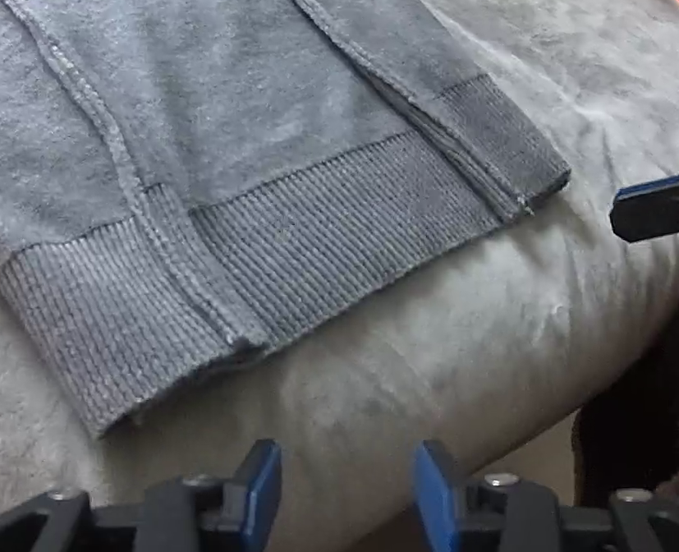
excess range of pixel column 545, row 209 relative to pixel column 320, row 528: 9.8cm.
farther from lens, pixel column 529, row 378 or pixel column 403, row 51: Pixel column 403, row 51.
nearer item, pixel column 535, row 2 vs pixel column 427, row 310: Pixel column 427, row 310.
depth of pixel column 566, row 397: 26.0cm.
line length pixel column 320, row 528 to pixel column 403, row 51: 23.5cm.
pixel column 427, row 310 to pixel column 535, row 2 dist: 30.6cm.
